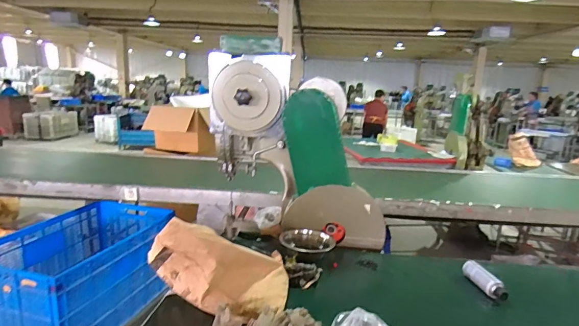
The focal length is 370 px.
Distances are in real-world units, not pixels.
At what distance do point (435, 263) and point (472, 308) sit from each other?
26.9 cm

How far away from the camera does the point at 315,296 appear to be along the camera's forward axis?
1.192m

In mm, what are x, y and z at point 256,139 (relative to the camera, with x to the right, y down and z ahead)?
(-152, -108, 1701)

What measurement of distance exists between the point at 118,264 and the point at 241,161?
1.071 meters

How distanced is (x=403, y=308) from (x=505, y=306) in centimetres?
33.1

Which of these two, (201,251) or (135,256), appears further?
(135,256)

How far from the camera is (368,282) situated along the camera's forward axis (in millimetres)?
1306

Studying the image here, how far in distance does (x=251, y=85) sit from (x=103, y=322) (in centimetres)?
166.8

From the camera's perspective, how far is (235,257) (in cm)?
107.3

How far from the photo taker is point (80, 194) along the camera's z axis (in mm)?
2549

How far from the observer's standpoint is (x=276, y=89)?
1.511m

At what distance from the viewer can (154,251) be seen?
3.598 feet

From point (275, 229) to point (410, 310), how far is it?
0.752 metres

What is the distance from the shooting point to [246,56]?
1590 millimetres

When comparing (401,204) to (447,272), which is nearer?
(447,272)

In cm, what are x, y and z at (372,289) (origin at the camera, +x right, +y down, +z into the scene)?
(28.3, 42.8, 127.0)

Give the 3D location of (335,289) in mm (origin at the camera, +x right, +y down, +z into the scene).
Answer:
(153, 420, 1244)

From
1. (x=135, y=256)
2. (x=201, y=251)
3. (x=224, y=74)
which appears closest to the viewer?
(x=201, y=251)

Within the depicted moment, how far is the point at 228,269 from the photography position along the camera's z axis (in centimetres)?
106.6

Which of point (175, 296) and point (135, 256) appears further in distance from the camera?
point (135, 256)

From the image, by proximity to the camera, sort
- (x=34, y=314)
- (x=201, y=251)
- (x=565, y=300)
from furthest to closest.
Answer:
(x=34, y=314) > (x=565, y=300) > (x=201, y=251)

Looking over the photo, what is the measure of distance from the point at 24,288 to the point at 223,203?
1245 millimetres

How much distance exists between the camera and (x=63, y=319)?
186.1cm
